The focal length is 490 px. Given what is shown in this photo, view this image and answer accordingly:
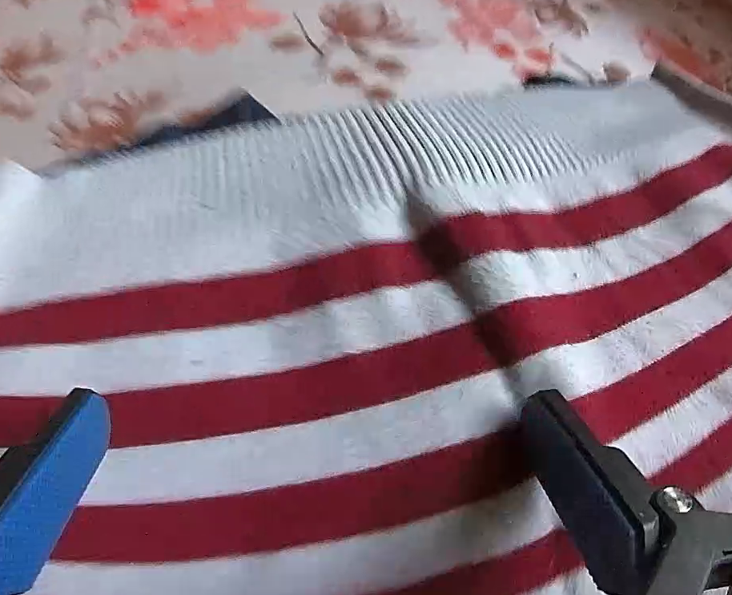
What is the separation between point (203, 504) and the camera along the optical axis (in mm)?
113

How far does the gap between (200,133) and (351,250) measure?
0.09m

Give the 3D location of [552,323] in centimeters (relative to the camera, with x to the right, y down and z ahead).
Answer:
(5.4, 0.8, 13.7)

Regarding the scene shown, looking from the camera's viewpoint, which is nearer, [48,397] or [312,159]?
[48,397]

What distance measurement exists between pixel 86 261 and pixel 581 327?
15.8 cm

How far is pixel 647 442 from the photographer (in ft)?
0.39

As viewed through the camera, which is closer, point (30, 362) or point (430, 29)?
point (30, 362)

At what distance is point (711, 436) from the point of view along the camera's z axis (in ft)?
0.39

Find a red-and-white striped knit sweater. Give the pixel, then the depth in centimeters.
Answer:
[318, 331], 13.7 centimeters

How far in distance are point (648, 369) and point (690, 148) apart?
4.54 inches

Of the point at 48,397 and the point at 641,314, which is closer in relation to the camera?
the point at 48,397

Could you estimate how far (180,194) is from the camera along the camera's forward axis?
16.0cm

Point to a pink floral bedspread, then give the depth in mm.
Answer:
[238, 10], 252 mm

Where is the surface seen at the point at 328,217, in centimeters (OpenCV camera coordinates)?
(-1.2, -2.5, 15.5)

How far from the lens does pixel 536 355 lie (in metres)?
0.13

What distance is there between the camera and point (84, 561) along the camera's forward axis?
0.10 metres

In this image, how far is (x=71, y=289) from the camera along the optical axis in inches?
5.50

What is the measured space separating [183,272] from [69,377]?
48 mm

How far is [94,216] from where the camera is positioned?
0.509 feet
